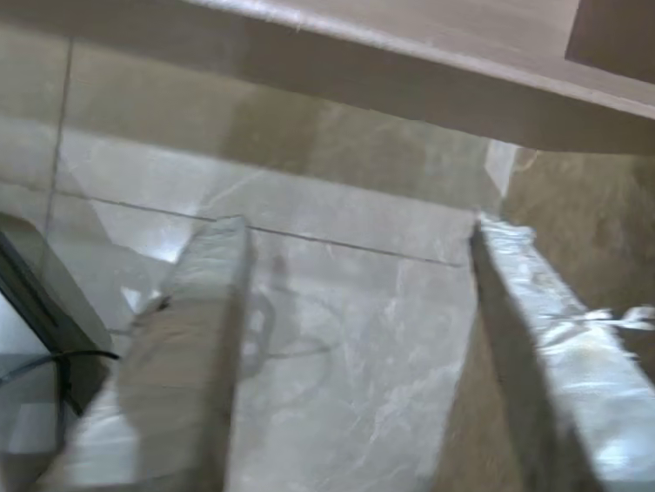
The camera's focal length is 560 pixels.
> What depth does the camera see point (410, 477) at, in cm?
Point (410, 477) sits about 78.7 centimeters away.
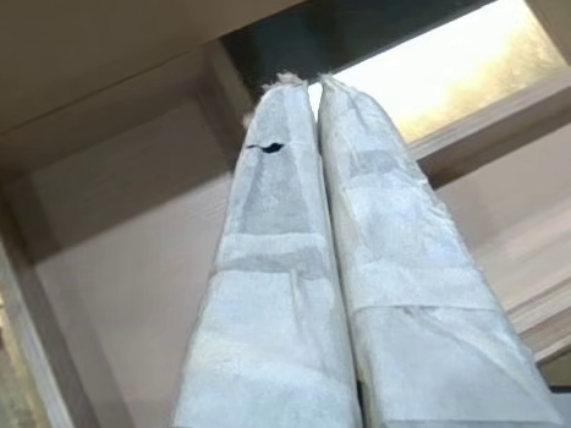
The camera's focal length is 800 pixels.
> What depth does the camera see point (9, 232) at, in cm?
Point (9, 232) sits about 75.2 centimeters away.
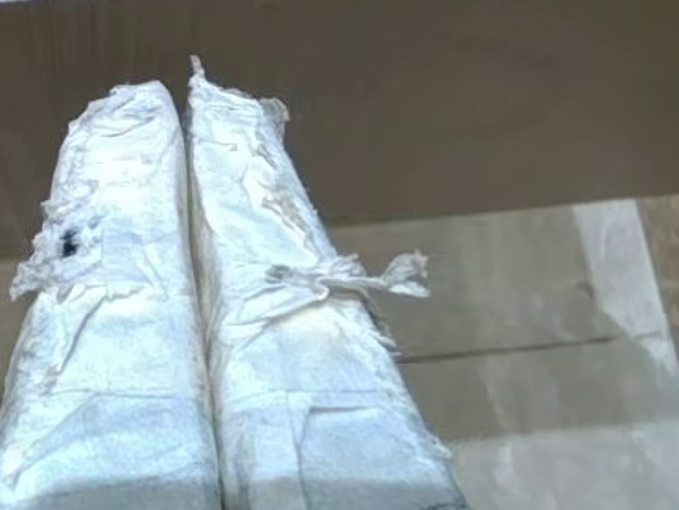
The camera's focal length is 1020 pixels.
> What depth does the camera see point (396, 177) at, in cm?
Point (396, 177) sits about 36.0 centimeters away.
